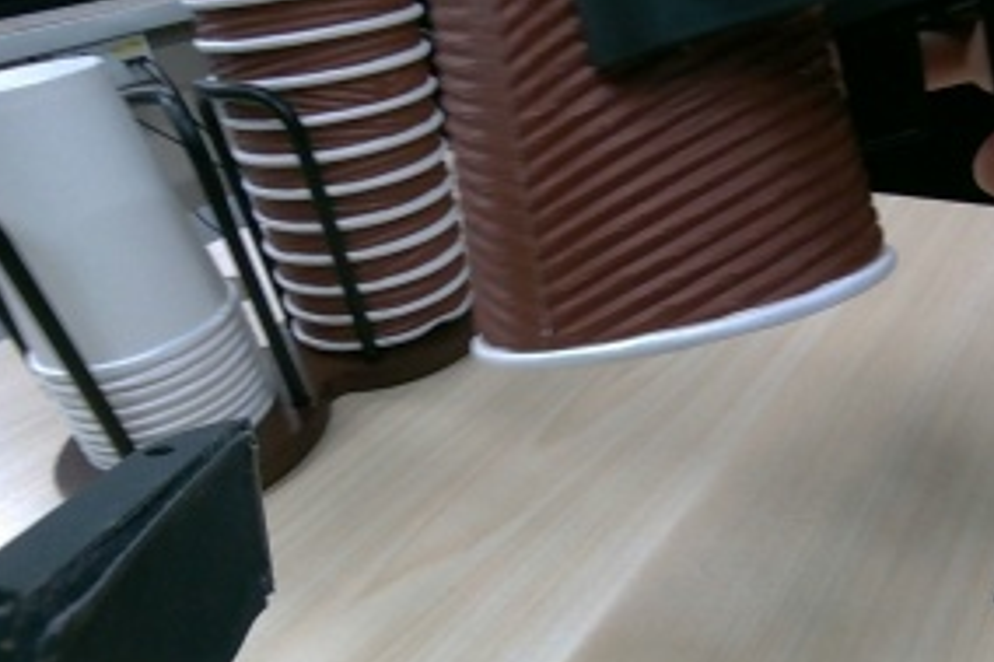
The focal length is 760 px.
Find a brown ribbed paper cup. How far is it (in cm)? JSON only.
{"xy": [670, 201], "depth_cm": 12.5}
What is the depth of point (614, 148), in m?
0.12
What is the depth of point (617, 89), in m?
0.12
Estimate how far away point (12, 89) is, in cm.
22.0
